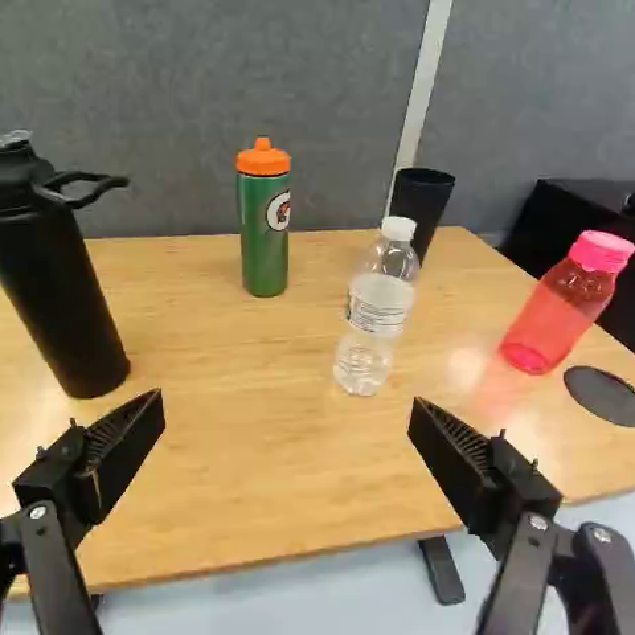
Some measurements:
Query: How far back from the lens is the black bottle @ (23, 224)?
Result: 23.3 centimeters
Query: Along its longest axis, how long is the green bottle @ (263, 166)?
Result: 22.4 centimeters
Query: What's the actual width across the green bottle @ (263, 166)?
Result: 6.9 centimeters
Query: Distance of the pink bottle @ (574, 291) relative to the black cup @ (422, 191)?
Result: 23.7 centimeters
